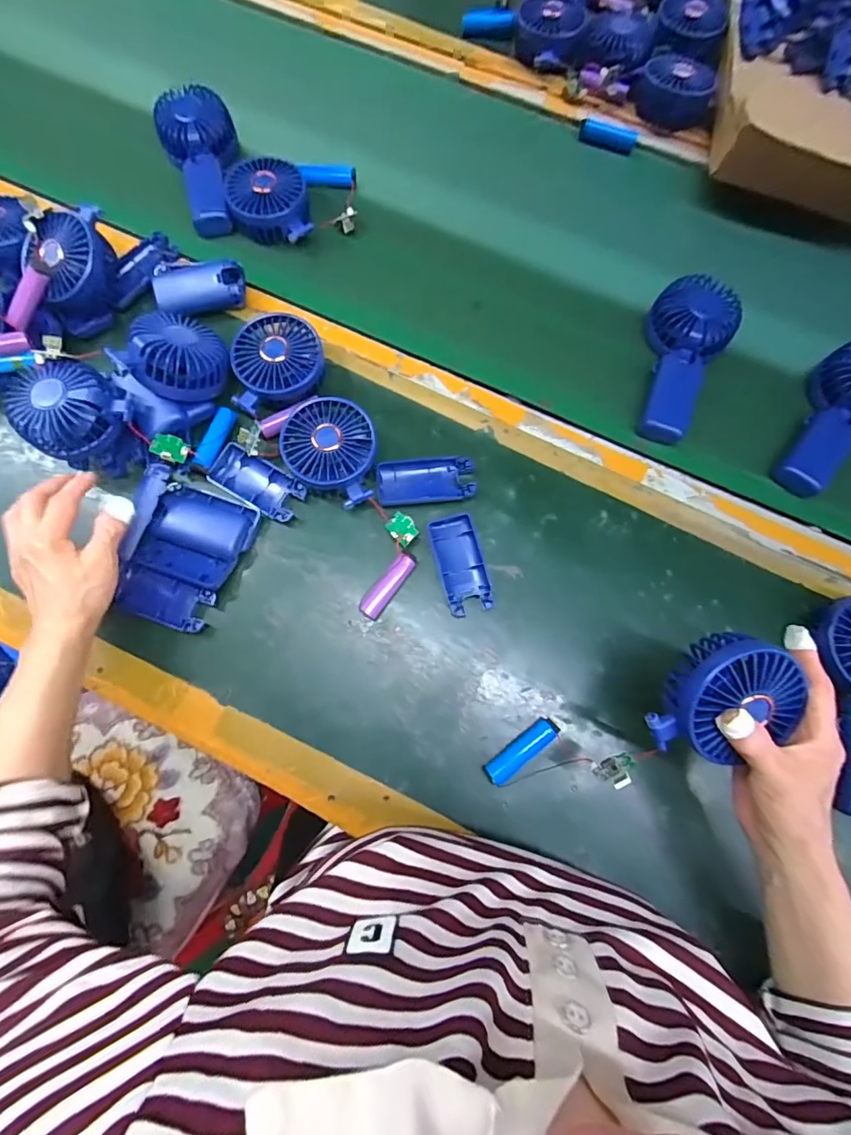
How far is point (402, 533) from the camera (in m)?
0.450
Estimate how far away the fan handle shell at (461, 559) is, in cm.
45.7
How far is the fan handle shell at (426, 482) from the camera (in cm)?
47.6
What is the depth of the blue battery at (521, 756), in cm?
41.6
